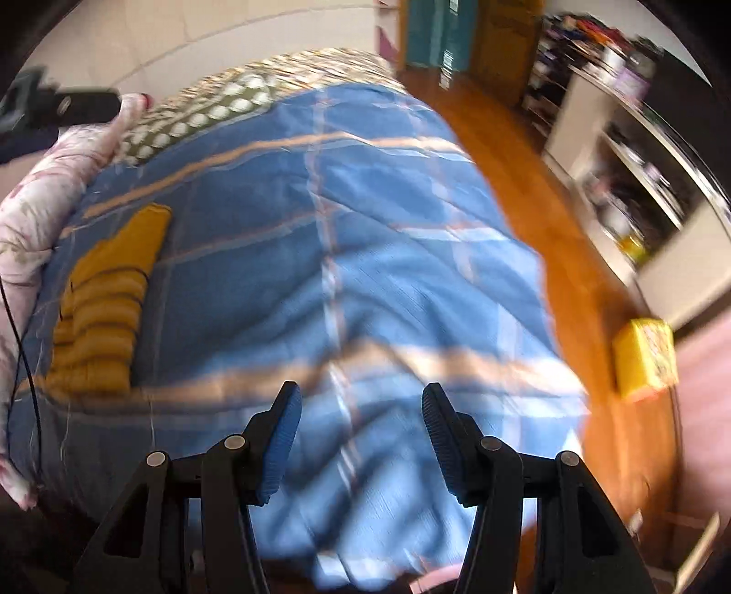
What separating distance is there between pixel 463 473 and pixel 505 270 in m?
0.31

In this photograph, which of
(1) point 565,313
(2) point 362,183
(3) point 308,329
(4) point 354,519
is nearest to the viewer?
(4) point 354,519

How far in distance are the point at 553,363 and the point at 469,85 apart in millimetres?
2840

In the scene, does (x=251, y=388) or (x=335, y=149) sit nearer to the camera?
(x=251, y=388)

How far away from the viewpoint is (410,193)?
1.210 feet

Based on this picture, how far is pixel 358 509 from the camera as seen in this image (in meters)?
0.19

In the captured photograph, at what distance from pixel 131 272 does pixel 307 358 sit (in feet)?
0.89

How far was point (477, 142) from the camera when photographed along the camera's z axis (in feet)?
4.36

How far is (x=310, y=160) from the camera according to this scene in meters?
0.37

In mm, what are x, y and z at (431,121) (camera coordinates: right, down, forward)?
(151, -418, 493)

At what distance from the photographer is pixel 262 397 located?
0.23 meters

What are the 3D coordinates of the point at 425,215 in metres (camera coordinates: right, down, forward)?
(0.084, -0.131, 0.350)

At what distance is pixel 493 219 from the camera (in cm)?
36.3

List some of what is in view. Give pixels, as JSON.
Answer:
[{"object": "garment", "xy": [108, 301]}, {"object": "pink floral quilt", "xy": [41, 192]}]

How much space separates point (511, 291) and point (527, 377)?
11.4cm

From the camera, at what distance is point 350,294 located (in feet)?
0.90

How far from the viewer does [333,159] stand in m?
0.38

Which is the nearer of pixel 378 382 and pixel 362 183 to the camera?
pixel 378 382
